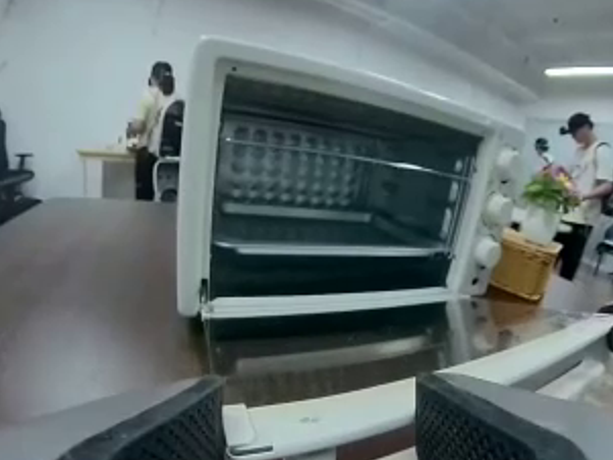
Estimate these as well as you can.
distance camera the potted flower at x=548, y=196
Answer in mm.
About 470 mm from the camera.

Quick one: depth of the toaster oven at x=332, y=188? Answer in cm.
It's about 56.3 cm away.

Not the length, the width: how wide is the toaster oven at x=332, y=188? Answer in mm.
Something like 252 mm.

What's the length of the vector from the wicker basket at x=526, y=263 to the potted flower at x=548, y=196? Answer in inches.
About 5.0 in.

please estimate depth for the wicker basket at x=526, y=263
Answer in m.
The depth is 0.490 m.

